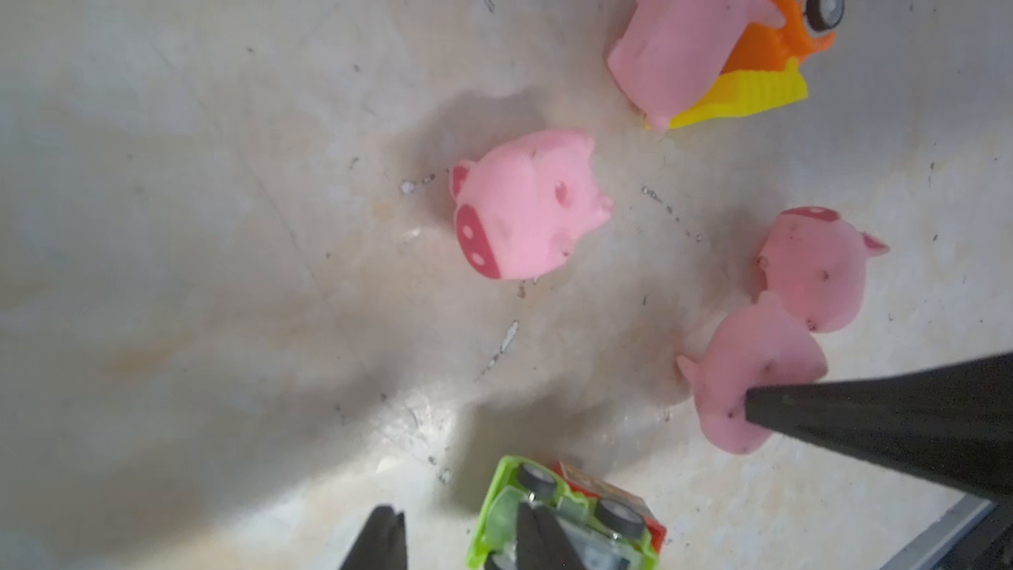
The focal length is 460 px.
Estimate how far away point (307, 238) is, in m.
0.109
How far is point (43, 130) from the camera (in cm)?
8.7
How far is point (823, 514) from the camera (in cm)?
22.1
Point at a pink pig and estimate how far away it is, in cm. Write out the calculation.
Position in the image: (530, 199)
Edges: (511, 141), (550, 270)
Apparent size = √((550 − 511)² + (270 − 141)²) = 135 px
Real size ≈ 2.9 cm
Depth = focal length × real size ÷ apparent size = 460 × 2.9 ÷ 135 = 9.9 cm
